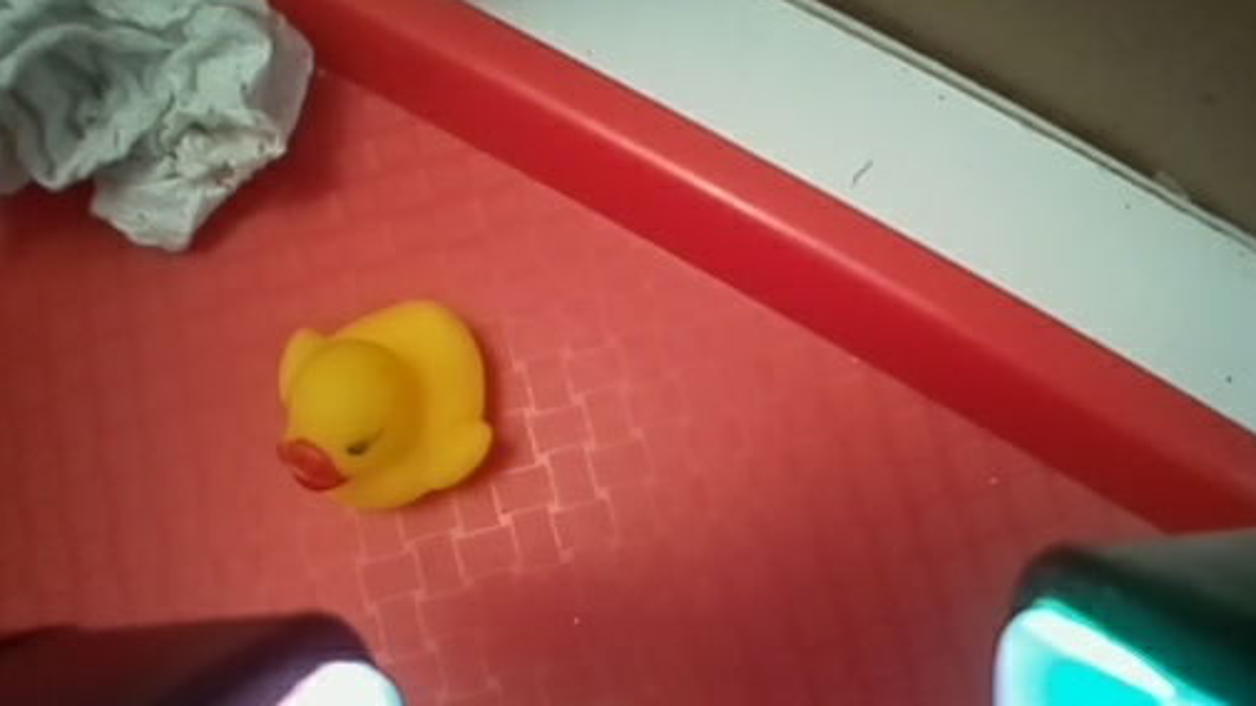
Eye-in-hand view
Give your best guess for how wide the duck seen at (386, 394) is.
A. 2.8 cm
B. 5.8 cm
A
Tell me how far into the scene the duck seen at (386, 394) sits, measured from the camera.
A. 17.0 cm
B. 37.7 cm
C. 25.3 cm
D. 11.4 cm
D
